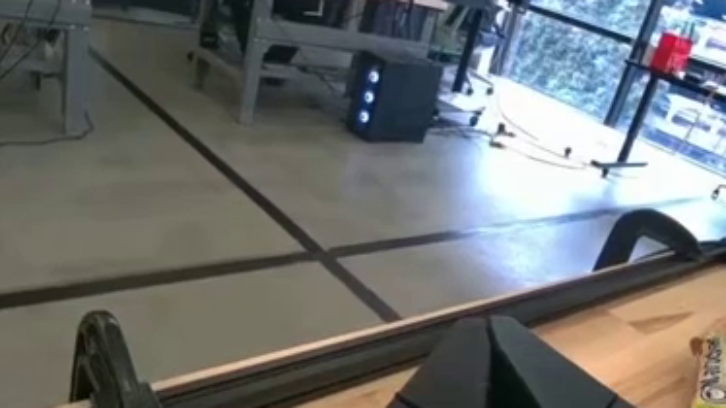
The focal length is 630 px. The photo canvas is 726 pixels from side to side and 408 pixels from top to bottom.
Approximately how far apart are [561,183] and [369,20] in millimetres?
1586

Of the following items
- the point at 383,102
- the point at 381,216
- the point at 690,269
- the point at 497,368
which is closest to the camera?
the point at 497,368

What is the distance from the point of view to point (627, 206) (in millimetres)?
3852

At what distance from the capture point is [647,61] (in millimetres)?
4082

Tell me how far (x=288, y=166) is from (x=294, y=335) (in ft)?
4.644

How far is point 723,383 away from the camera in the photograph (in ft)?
1.283

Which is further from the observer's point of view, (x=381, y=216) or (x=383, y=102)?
(x=383, y=102)

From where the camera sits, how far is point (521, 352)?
8.7cm

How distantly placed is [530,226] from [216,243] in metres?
1.634

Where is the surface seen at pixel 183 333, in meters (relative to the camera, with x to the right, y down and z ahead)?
(-0.500, 0.366, 1.819)

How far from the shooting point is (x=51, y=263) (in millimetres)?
2009

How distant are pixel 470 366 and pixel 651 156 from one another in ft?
15.975

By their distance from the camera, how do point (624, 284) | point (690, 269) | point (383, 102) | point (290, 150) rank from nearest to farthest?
point (624, 284) < point (690, 269) < point (290, 150) < point (383, 102)

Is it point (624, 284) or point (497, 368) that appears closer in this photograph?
point (497, 368)

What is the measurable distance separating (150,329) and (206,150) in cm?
148.0

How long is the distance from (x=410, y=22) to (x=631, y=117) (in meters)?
1.847

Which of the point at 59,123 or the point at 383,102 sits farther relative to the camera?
the point at 383,102

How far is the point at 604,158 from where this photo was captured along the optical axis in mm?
4439

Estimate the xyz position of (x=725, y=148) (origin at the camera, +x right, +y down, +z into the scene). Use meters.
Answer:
(2.499, -0.388, 4.104)

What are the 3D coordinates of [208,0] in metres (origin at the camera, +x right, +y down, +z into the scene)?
(-0.911, -1.212, 3.965)

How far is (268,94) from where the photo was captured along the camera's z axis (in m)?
4.309

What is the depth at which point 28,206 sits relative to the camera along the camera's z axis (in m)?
2.310

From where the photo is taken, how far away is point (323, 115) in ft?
13.717
